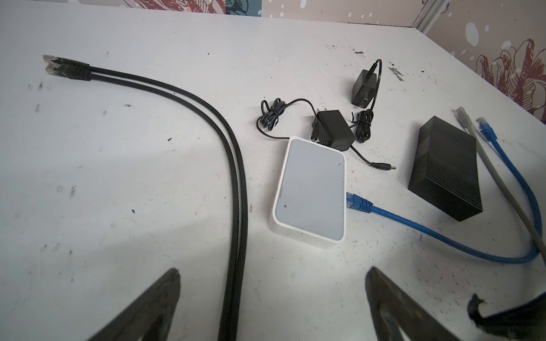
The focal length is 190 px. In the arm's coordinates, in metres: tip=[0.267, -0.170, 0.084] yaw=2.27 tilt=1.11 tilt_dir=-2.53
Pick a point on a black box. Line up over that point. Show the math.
Black box: pixel (444, 173)
Where the gripper would land: (252, 292)
Offset right in the image ≈ 0.226 m
Offset up in the image ≈ 0.116 m
Image right, in the arm's axes = (cos(yaw), sin(yaw)) = (cos(2.27), sin(2.27)) = (-0.644, 0.765)
Image up, in the arm's axes = (-sin(yaw), cos(yaw)) = (-0.765, -0.644)
Move = offset right · image right + offset up · image up = 0.226 · (-0.644, 0.765) + 0.116 · (-0.765, -0.644) = (-0.234, 0.098) m
New position = tip + move = (0.267, -0.170) + (-0.234, 0.098) = (0.033, -0.072) m
Length of the move = √((-0.234)² + 0.098²) = 0.254 m
Lined up before moving (within 0.02 m)? 0.254 ≥ 0.02, so no
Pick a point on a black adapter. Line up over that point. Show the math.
Black adapter: pixel (334, 135)
Where the gripper would land: (252, 292)
Offset right in the image ≈ 0.090 m
Offset up in the image ≈ 0.153 m
Image right, in the arm's axes = (cos(yaw), sin(yaw)) = (cos(2.27), sin(2.27)) = (-0.644, 0.765)
Image up, in the arm's axes = (-sin(yaw), cos(yaw)) = (-0.765, -0.644)
Move = offset right · image right + offset up · image up = 0.090 · (-0.644, 0.765) + 0.153 · (-0.765, -0.644) = (-0.175, -0.030) m
New position = tip + move = (0.267, -0.170) + (-0.175, -0.030) = (0.092, -0.200) m
Length of the move = √((-0.175)² + (-0.030)²) = 0.178 m
Lined up before moving (within 0.02 m)? 0.178 ≥ 0.02, so no
